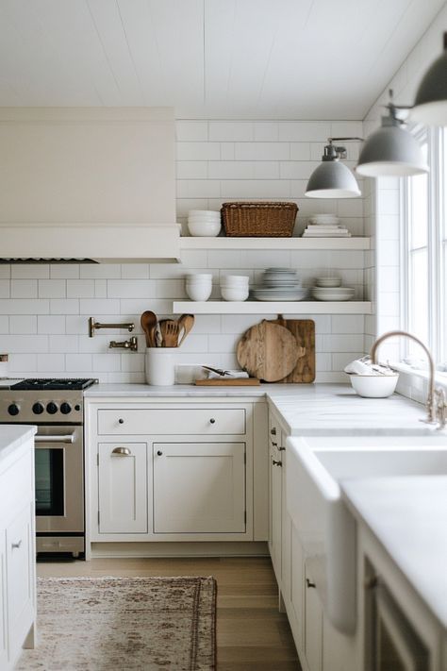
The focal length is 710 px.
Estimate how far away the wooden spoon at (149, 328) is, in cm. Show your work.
Edge pixels: (148, 310), (148, 347)
Actual size across the line of sight ≈ 23.4 cm
Size in pixels = 347 − 310 = 37 px
Distance from the camera = focal length × actual size / size in pixels = 710 × 23.4 / 37 = 449.0 cm
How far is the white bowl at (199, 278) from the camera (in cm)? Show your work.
Edge pixels: (185, 276), (212, 277)
Actual size across the line of sight ≈ 16.6 cm
Size in pixels = √((212 − 185)² + (277 − 276)²) = 27 px
Distance from the camera = focal length × actual size / size in pixels = 710 × 16.6 / 27 = 436.5 cm
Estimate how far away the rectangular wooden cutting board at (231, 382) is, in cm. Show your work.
Edge pixels: (195, 381), (259, 382)
Actual size across the line of sight ≈ 39.4 cm
Size in pixels = √((259 − 195)² + (382 − 381)²) = 64 px
Distance from the camera = focal length × actual size / size in pixels = 710 × 39.4 / 64 = 437.1 cm
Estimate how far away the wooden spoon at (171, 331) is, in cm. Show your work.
Edge pixels: (170, 318), (170, 348)
Actual size across the line of sight ≈ 18.4 cm
Size in pixels = 348 − 318 = 30 px
Distance from the camera = focal length × actual size / size in pixels = 710 × 18.4 / 30 = 435.5 cm
